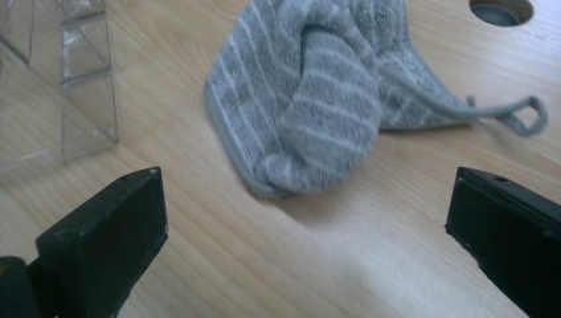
The towel at (318, 93) is at a depth of 14.9 cm.
For the spot at pixel (328, 270) versus the spot at pixel (491, 52), closer to the camera is the spot at pixel (328, 270).
In this image, the depth of the spot at pixel (556, 100) is roughly 20.2 cm.
The direct distance between the spot at pixel (151, 110) and the towel at (318, 93) works out to 14.1 cm.
Between the spot at pixel (426, 69) and the spot at pixel (312, 304), the more distant from the lens is the spot at pixel (426, 69).
Seen from the camera, the spot at pixel (151, 110) lies at a depth of 22.3 cm.
